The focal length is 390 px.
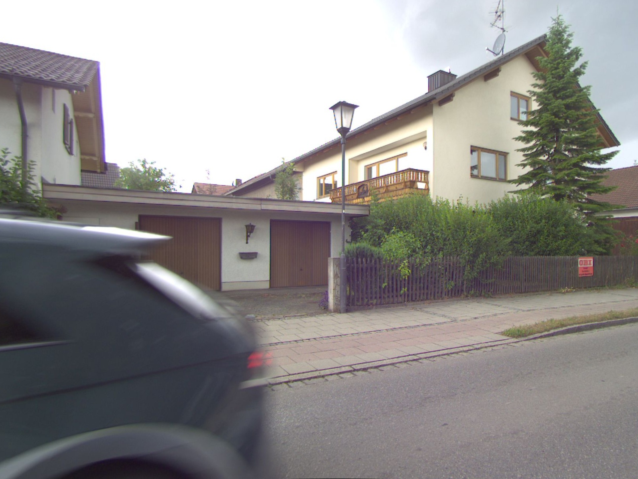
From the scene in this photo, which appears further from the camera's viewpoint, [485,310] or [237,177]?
[237,177]

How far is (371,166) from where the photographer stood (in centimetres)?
2198

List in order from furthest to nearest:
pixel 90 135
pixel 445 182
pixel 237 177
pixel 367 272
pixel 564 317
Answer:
pixel 237 177 → pixel 90 135 → pixel 445 182 → pixel 367 272 → pixel 564 317

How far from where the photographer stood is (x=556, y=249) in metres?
12.6

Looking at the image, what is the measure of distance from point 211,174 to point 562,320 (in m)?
21.2

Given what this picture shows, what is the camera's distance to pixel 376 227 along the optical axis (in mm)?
12888

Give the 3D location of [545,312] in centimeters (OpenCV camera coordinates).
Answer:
(467, 144, 782)

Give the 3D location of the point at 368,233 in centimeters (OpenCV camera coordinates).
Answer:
(170, -19, 1315)

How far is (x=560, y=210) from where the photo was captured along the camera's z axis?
12.6 meters

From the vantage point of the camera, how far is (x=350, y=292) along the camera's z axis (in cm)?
852

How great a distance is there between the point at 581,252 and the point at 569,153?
4.44m

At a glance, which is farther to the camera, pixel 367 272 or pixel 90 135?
pixel 90 135

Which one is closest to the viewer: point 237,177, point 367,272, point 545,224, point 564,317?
point 564,317

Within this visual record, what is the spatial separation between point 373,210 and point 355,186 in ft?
18.6

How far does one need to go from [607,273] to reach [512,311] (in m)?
8.03

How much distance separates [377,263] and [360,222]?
6252mm

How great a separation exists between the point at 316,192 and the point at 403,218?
12.6 m

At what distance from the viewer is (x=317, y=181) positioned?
24507 mm

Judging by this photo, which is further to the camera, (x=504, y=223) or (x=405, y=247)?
(x=504, y=223)

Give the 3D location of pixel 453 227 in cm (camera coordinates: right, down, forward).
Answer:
(359, -30, 1027)

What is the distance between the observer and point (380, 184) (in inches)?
661

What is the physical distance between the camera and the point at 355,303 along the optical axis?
841 centimetres

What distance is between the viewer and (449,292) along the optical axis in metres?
9.77
